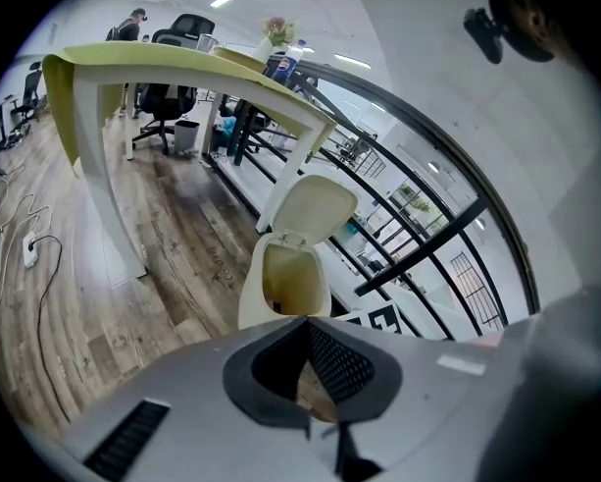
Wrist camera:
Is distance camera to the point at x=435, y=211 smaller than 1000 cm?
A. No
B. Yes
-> B
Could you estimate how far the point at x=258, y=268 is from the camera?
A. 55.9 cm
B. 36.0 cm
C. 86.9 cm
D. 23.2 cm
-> B
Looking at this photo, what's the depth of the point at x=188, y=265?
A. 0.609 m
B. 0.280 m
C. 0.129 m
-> A
